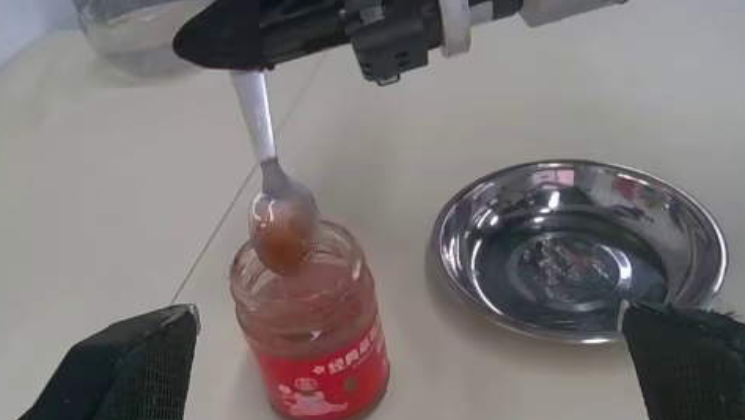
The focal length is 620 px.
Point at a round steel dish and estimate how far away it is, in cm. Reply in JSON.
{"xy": [543, 244], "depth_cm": 33.8}
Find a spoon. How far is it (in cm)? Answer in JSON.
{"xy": [285, 210], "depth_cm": 22.8}
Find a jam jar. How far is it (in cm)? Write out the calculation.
Position in the image: (308, 323)
Opposite edges: (250, 347), (377, 309)
Size in pixels = √((377 − 250)² + (347 − 309)²) = 133 px
True size ≈ 5.2 cm
Depth = focal length × true size / size in pixels = 620 × 5.2 / 133 = 24.2 cm
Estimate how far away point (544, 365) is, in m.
0.283
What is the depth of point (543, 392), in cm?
27.2
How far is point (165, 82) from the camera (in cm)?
58.3
